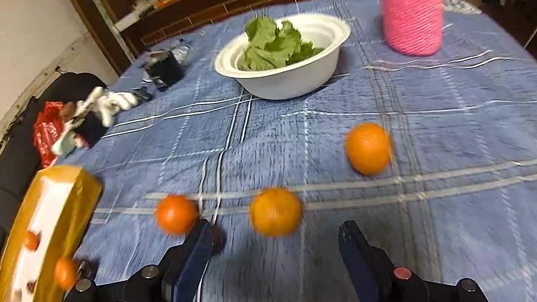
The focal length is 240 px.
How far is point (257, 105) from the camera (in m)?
0.263
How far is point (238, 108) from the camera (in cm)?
26.7
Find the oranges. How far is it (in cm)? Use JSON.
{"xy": [275, 211], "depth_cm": 14.6}
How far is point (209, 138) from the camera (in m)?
0.247
